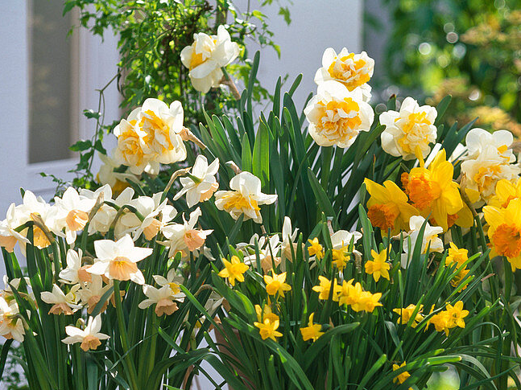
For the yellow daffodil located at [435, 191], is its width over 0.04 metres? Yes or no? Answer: Yes.
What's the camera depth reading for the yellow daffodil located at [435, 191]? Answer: ~1.69 metres.
